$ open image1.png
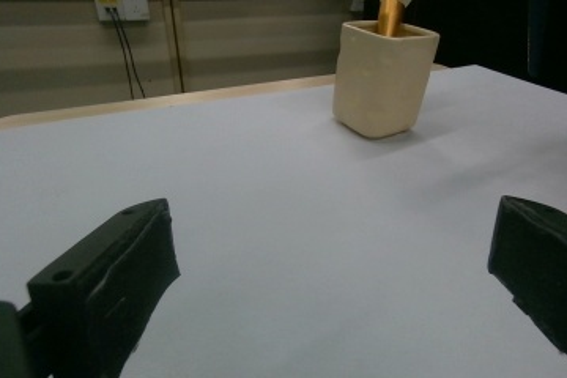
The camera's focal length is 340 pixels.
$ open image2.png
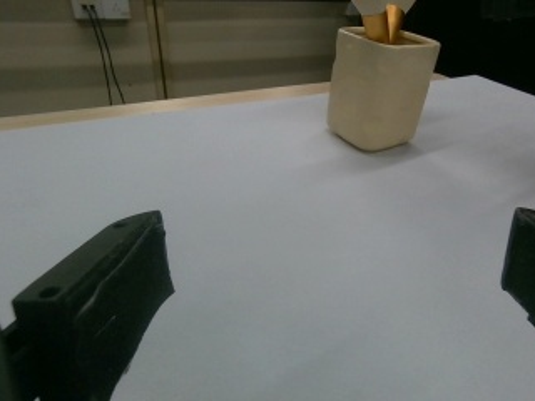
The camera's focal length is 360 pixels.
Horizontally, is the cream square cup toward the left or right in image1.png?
right
